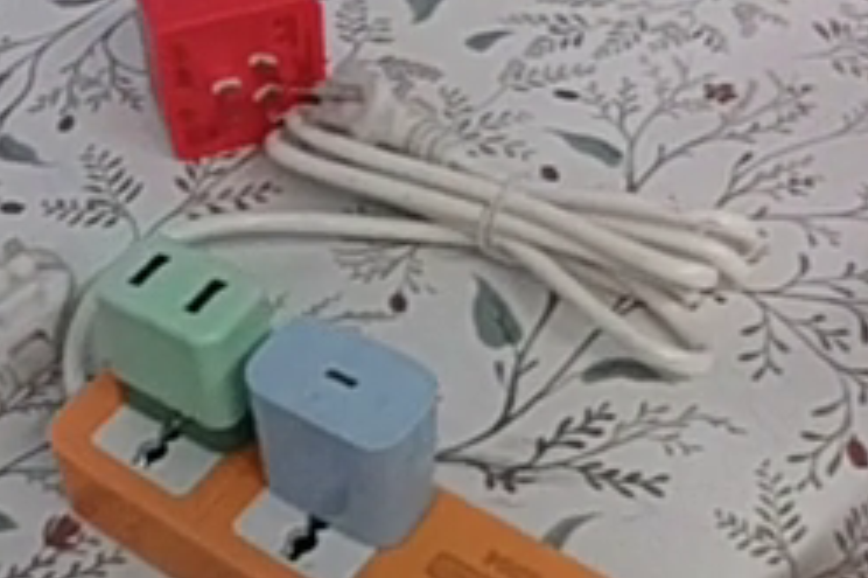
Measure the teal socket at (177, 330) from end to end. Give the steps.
True size ≈ 4.3 cm
Edge pixels: (158, 411), (197, 251)
Size in the image = √((197 - 158)² + (411 - 251)²) = 165 px
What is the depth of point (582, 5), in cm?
49.0
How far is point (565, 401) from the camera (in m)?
0.36
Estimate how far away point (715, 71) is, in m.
0.46
